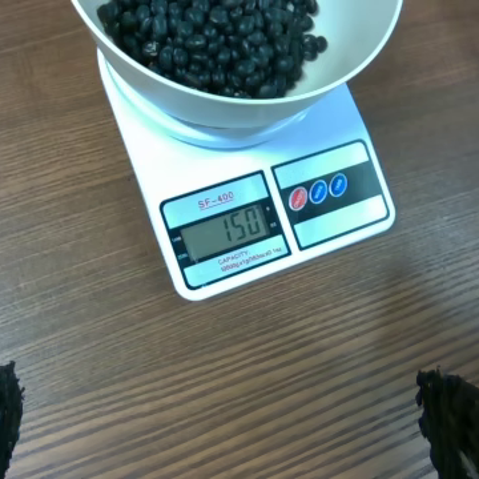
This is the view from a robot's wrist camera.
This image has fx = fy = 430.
What vertical offset, in the gripper frame, lies between the bowl at (363, 53) and the gripper's approach axis, in cm?

6.2 centimetres up.

How long is a straight line from the fingertips to the scale at (338, 200), in cm?

20.2 centimetres.

What distance along the pointing axis separates the jaws from the bowl at (363, 53), in cm?

15.7 centimetres.

How far must I translate sideways so my jaws align with the bowl at (363, 53), in cm?

6.5 centimetres right.

